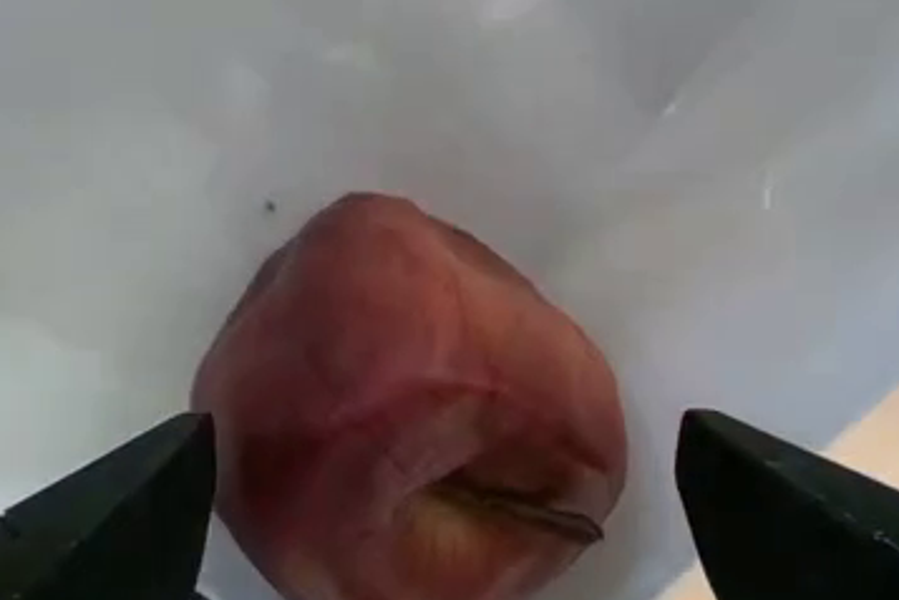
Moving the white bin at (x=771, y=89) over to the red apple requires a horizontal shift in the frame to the left.
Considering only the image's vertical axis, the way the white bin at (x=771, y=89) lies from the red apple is up.
